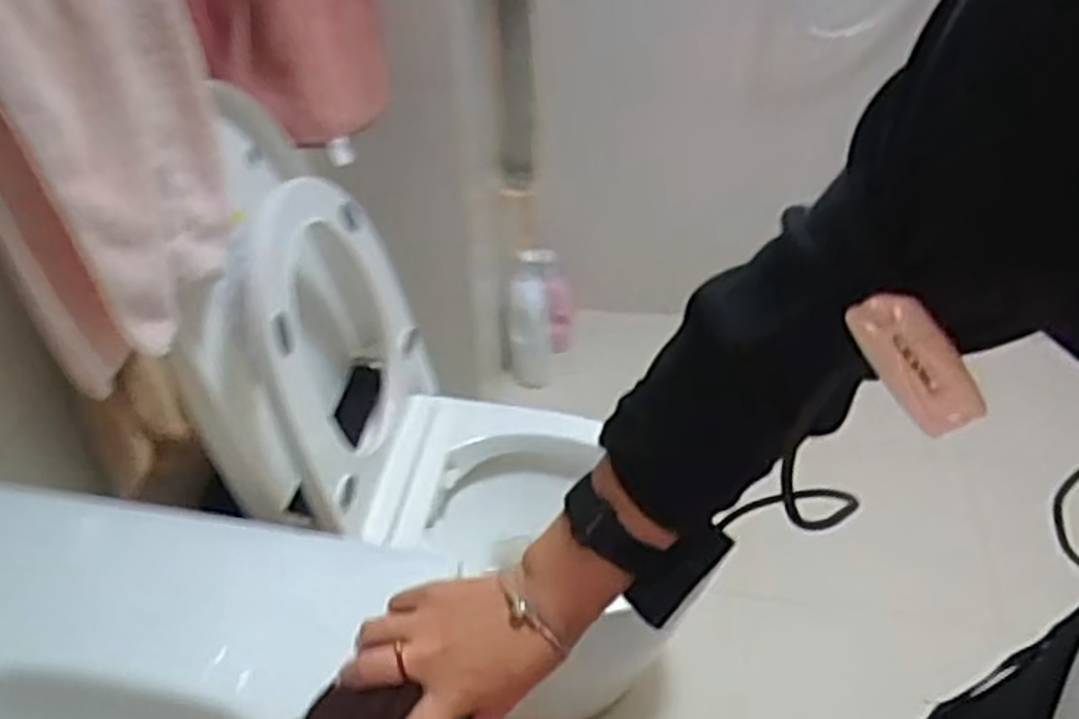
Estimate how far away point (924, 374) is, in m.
0.311
